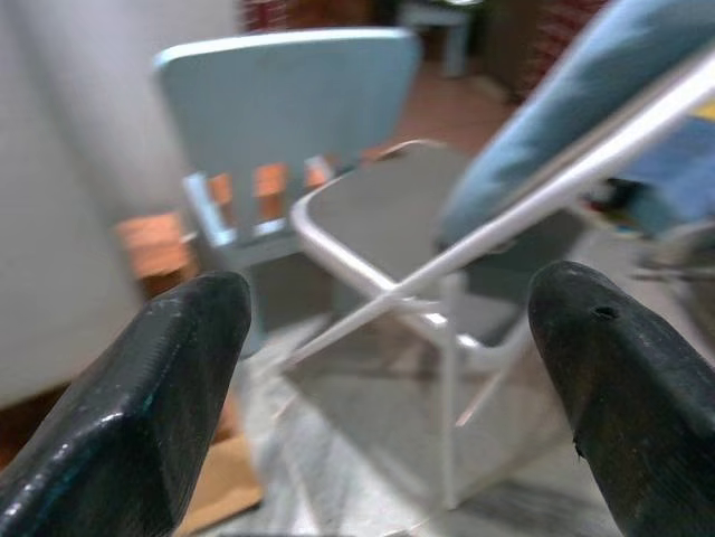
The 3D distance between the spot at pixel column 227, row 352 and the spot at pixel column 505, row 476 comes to 86.9cm.
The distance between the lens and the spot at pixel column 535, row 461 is 84.6cm.
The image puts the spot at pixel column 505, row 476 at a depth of 82.1cm.
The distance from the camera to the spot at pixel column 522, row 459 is 84.5cm.
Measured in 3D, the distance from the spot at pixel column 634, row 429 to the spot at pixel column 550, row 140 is 40.5cm.
